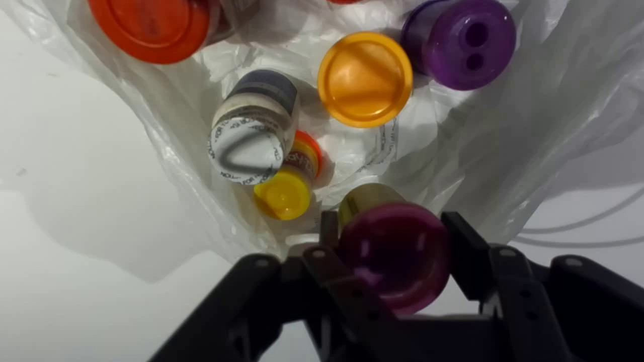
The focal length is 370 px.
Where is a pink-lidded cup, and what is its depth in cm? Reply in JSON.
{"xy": [395, 256], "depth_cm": 15.4}
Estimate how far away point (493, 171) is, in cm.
22.6
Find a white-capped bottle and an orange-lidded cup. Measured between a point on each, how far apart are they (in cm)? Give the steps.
White-capped bottle: pixel (246, 151), depth ≈ 18.8 cm
Orange-lidded cup: pixel (365, 80), depth ≈ 19.7 cm
Gap across the image ≈ 7.3 cm
Depth gap = 19.7 - 18.8 = 0.9 cm
Straight-line distance = √(gap across the image² + depth gap²) = √(7.3² + 0.9²) = 7.4 cm
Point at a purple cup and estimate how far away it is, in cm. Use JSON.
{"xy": [472, 45], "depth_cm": 18.4}
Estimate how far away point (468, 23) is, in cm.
17.9
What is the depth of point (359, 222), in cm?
15.1
